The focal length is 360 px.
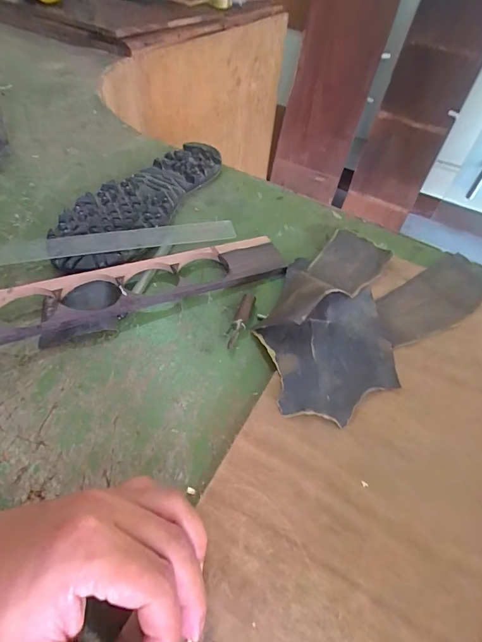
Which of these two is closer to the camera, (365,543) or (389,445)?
(365,543)

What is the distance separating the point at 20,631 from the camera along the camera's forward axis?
0.141m

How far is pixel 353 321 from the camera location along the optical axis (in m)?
0.315

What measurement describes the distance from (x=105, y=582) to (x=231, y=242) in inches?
11.82

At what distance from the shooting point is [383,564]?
0.204 meters

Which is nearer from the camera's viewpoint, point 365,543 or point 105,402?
point 365,543

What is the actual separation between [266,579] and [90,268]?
10.90 inches

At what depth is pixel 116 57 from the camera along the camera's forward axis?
772 mm

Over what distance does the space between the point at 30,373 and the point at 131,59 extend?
0.782 metres

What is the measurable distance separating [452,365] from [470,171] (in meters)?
1.944

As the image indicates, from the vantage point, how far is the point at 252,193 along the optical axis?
1.518ft

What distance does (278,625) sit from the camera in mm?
183

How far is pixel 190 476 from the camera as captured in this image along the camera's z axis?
0.779 feet

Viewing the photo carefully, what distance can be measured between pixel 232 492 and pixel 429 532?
0.122 meters

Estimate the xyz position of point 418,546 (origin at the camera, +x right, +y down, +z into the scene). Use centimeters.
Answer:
(10.5, 13.3, 21.1)

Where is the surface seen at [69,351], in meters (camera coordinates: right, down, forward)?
(-0.140, 0.025, 0.290)

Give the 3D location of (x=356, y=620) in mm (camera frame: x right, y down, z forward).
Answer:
(60, 157, 187)

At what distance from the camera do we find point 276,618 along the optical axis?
0.184 m

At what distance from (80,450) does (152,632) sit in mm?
123

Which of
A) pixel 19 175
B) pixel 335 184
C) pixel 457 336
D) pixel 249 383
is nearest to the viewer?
pixel 249 383

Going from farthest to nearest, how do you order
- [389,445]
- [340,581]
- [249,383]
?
1. [249,383]
2. [389,445]
3. [340,581]

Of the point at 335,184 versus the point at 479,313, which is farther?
the point at 335,184

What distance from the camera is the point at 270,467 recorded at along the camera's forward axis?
233 mm
